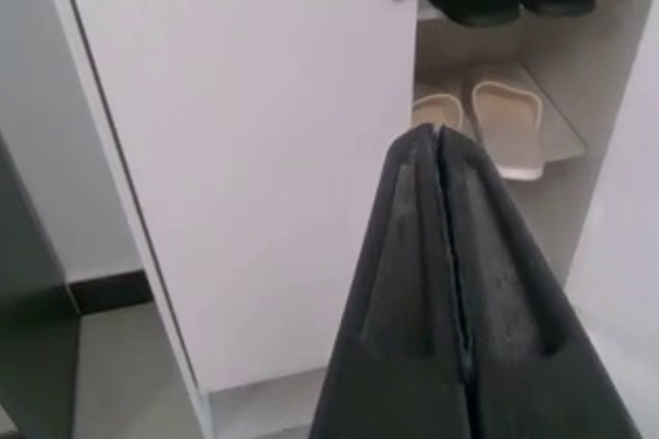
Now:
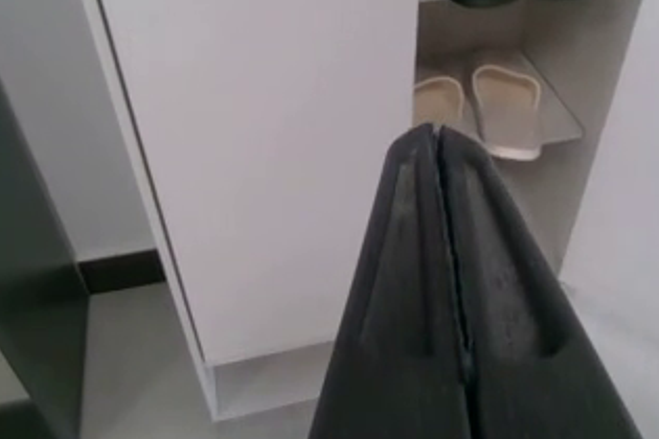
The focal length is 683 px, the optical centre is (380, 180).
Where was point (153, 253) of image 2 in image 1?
[141, 271]
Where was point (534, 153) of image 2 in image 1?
[536, 173]
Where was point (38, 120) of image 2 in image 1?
[25, 139]
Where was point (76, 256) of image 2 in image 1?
[66, 275]
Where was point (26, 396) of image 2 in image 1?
[13, 427]
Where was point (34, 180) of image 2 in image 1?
[21, 201]
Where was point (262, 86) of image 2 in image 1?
[254, 111]
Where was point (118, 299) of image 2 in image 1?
[111, 320]
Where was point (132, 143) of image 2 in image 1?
[119, 171]
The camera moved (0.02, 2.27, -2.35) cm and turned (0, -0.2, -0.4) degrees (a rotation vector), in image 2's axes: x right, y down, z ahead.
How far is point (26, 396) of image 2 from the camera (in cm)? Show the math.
In image 1: (13, 427)
Lens distortion: small
Corrected for the turn = (13, 427) rotated by (0, 0.2, 0.4) degrees = (14, 424)
Disparity in y = 424 − 396 = 28 px
Pixels from centre = 424 − 180 = 244 px
Depth = (focal length × move down − pixels from centre × move ahead) / disparity = (683 × 2.27 − 244 × (-2.35)) / 28 = (1550.41 − (-573.4)) / 28 = 2123.81 / 28 = 75.9 cm
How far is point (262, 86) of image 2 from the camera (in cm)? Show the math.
In image 1: (254, 111)
Lens distortion: small
Corrected for the turn = (254, 111) rotated by (0, 0.2, 0.4) degrees = (257, 110)
Disparity in y = 110 − 86 = 24 px
Pixels from centre = 110 − 180 = -70 px
Depth = (focal length × move down − pixels from centre × move ahead) / disparity = (683 × 2.27 − (-70) × (-2.35)) / 24 = (1550.41 − 164.5) / 24 = 1385.91 / 24 = 57.7 cm
